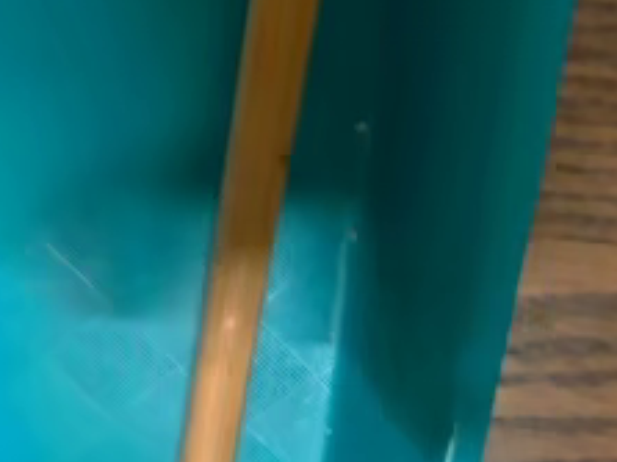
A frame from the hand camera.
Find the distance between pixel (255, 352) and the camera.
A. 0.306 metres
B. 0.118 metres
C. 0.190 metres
B. 0.118 metres
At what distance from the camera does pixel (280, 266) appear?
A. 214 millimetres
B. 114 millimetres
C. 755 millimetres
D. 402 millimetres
B. 114 millimetres
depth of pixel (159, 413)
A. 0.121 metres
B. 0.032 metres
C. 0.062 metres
A. 0.121 metres
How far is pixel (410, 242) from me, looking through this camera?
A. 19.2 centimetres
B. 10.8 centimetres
B. 10.8 centimetres
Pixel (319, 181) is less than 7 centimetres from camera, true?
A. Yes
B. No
B. No
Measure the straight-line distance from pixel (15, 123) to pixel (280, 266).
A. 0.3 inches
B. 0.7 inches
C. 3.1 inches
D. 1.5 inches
D. 1.5 inches
